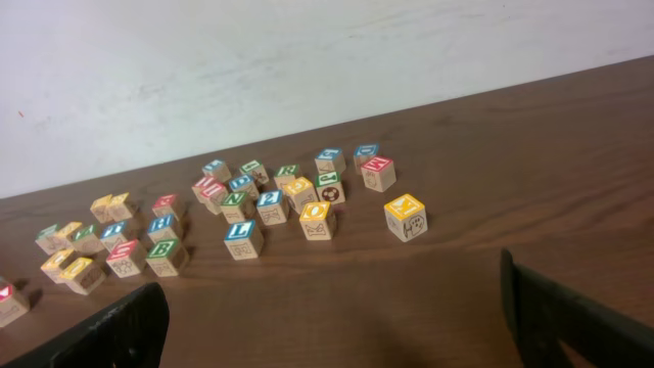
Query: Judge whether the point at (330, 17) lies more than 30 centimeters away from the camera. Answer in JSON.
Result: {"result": true}
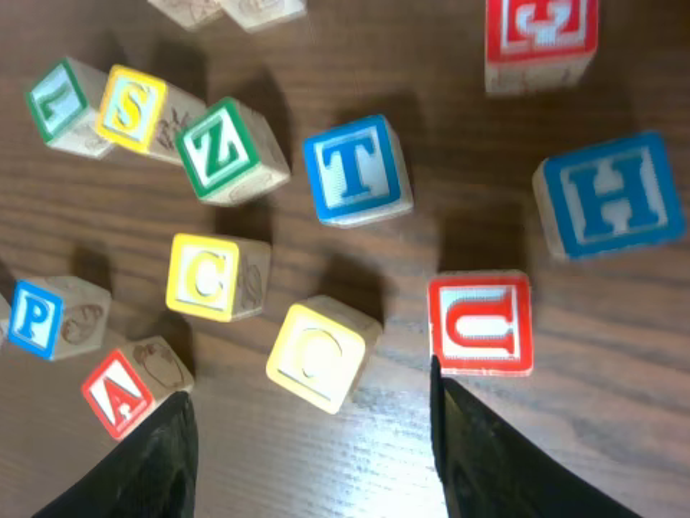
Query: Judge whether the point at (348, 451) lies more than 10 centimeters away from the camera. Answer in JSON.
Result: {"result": true}
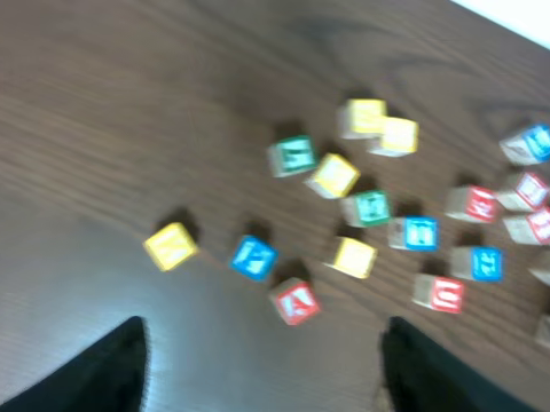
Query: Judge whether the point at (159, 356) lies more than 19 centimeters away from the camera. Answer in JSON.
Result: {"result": true}
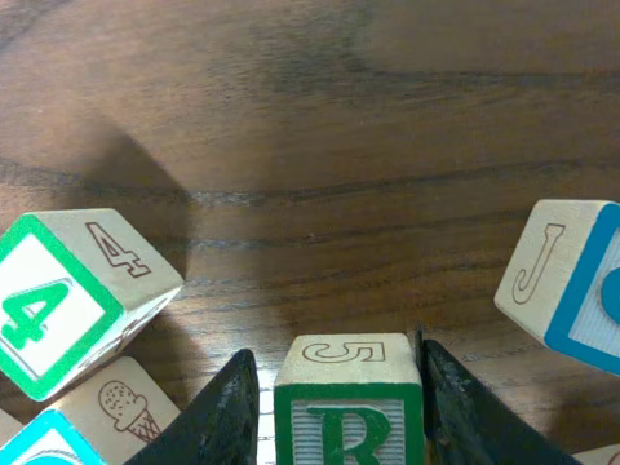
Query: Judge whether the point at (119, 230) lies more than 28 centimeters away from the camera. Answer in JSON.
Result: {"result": false}
